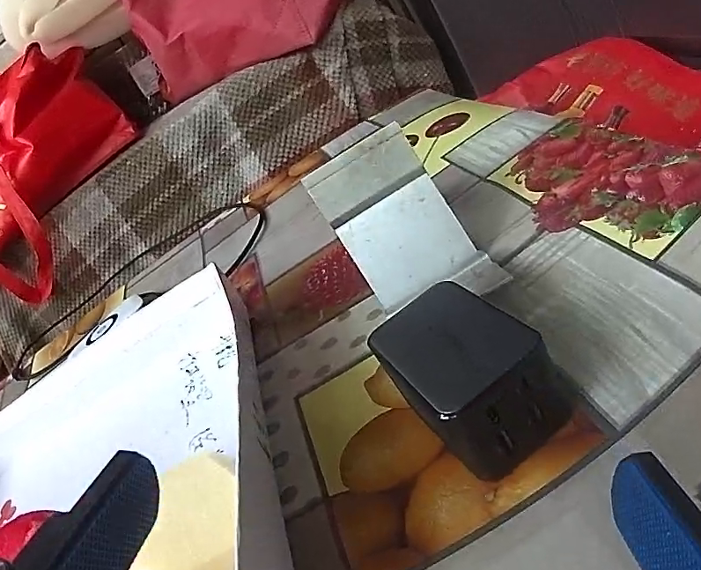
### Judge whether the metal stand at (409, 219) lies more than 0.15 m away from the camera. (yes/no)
yes

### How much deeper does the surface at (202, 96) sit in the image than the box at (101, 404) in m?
0.275 m.

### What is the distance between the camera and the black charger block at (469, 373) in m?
Somewhere near 0.156 m.

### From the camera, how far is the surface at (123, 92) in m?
0.734 m.

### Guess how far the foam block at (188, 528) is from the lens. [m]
It's roughly 0.173 m from the lens.

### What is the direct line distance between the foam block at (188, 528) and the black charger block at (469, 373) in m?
Just about 0.112 m.

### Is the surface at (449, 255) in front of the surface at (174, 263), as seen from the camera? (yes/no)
yes

